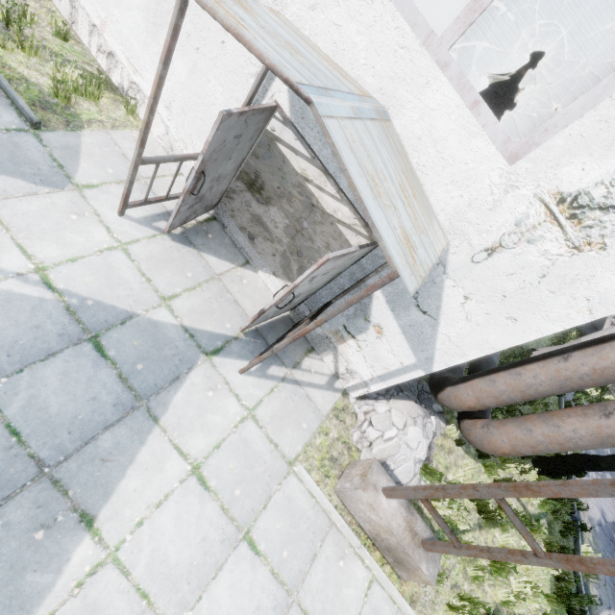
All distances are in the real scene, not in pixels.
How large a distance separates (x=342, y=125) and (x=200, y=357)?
3.38 meters

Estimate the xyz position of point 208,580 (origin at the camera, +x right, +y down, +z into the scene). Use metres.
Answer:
(-1.08, 2.96, 3.33)

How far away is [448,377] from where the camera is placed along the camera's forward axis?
18.3 feet

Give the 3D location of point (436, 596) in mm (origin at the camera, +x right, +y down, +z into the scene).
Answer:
(2110, 4714, 5020)

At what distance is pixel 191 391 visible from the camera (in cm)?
408

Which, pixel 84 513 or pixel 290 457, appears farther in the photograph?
pixel 290 457

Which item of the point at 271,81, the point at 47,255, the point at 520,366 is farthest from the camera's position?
the point at 520,366

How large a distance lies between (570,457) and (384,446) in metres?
6.74

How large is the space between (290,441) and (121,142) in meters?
5.57

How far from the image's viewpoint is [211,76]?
446cm

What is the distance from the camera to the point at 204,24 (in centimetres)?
419

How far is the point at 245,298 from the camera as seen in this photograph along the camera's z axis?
5.28 metres

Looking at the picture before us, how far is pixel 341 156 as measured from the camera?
92.5 inches

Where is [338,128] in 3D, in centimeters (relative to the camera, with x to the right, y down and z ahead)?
(25, -143, 245)

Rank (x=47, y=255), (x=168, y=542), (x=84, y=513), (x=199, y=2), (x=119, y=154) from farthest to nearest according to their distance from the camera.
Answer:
(x=119, y=154) → (x=47, y=255) → (x=168, y=542) → (x=84, y=513) → (x=199, y=2)

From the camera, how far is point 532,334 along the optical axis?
3.65 meters

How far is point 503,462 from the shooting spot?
7.89 metres

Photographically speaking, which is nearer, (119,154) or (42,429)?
(42,429)

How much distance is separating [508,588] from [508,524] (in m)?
1.27

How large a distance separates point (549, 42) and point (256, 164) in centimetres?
1750

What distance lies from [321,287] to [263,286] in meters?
1.19

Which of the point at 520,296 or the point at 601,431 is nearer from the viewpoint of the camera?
the point at 520,296

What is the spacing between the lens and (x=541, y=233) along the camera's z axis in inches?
126
